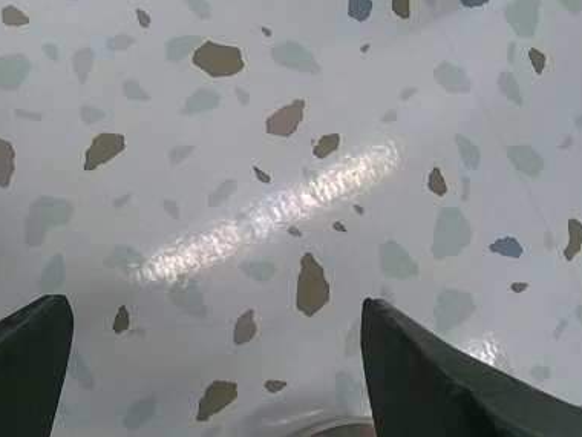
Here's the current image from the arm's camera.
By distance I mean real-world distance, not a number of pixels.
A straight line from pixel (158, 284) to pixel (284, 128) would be 3.3 inches long.
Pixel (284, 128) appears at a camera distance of 10.0 inches.
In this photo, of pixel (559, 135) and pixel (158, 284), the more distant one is pixel (559, 135).
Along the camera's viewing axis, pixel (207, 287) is 9.3 inches out.
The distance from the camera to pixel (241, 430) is 9.1 inches.
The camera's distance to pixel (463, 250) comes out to 10.5 inches.
